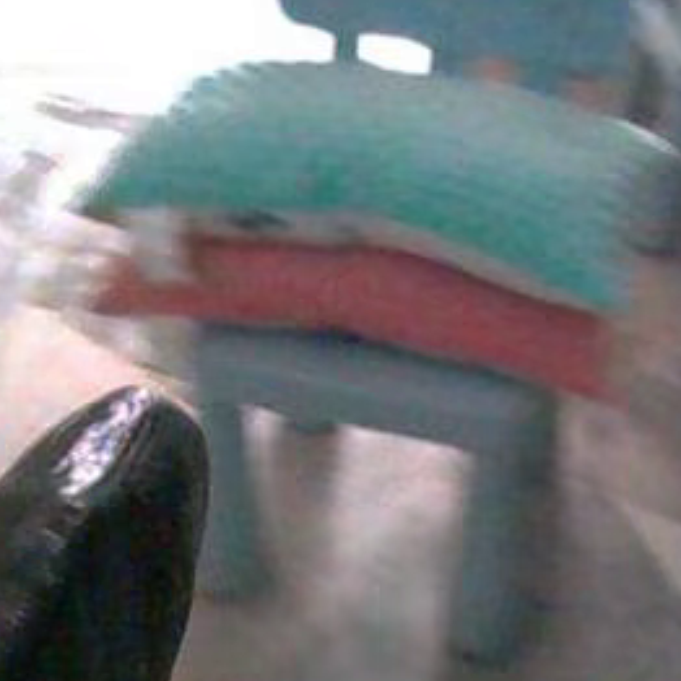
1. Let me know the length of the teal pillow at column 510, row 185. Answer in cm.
39.1 cm
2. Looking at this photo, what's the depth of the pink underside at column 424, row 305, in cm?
84.4 cm
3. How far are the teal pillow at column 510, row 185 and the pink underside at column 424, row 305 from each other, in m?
0.118 m
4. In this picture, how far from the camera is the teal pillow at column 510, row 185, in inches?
31.6 in
